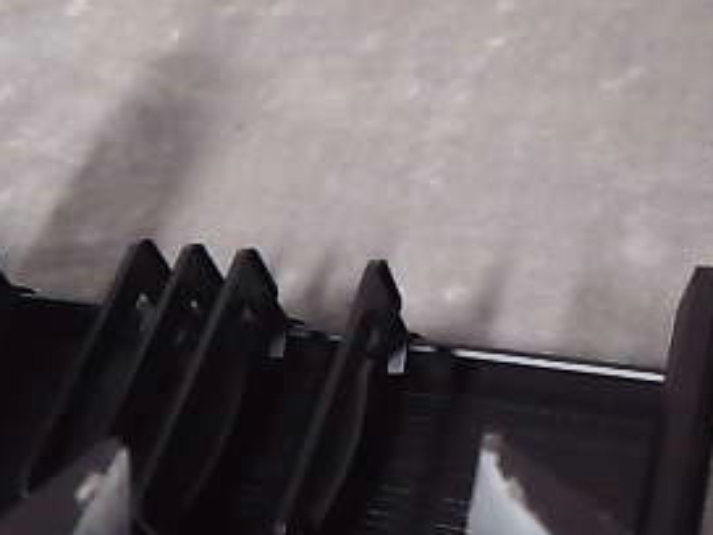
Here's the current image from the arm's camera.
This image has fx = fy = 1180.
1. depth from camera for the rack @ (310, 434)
about 0.368 m
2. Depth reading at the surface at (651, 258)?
about 0.461 m
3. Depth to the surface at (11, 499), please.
about 0.470 m
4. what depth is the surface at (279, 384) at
about 0.463 m
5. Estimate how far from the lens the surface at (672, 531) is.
about 0.318 m
